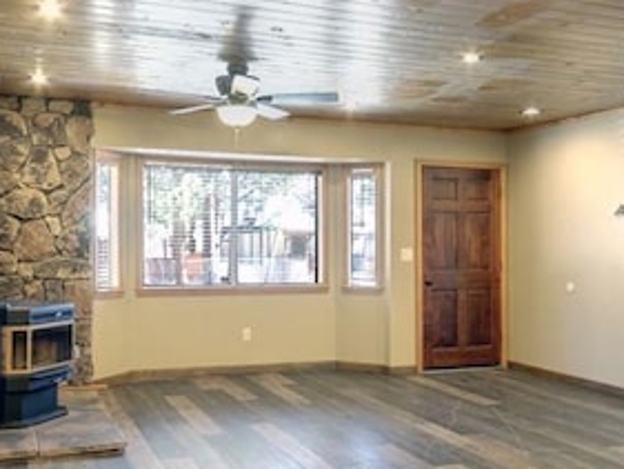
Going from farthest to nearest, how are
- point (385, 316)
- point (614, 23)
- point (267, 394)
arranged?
point (385, 316), point (267, 394), point (614, 23)

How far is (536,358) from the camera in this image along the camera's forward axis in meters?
7.17

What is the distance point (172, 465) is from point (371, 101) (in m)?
3.30

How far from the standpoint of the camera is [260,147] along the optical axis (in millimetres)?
6573

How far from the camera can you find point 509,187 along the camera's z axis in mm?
7564

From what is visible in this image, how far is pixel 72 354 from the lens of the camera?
5.08m

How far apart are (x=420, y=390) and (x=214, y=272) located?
86.0 inches

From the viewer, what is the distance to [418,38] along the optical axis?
410 cm

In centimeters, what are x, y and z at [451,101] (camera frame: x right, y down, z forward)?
(112, -107, 593)

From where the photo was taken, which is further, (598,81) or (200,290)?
(200,290)

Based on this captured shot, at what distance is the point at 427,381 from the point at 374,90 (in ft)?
9.18

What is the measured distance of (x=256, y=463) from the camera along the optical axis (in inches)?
164

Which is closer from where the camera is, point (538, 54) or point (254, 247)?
point (538, 54)

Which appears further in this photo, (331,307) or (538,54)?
(331,307)

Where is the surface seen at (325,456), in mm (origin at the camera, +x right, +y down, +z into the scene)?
(72, 1339, 4318)

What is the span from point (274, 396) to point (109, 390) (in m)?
1.41

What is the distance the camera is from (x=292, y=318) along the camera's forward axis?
708 centimetres

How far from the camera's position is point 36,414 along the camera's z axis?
15.7 feet

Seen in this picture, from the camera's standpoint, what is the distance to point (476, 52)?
174 inches

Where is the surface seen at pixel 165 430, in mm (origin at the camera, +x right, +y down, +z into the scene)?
(-1006, 1335, 4824)

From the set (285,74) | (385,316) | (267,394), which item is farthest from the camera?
(385,316)

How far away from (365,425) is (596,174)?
3.13 meters

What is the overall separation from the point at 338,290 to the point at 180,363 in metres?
1.75
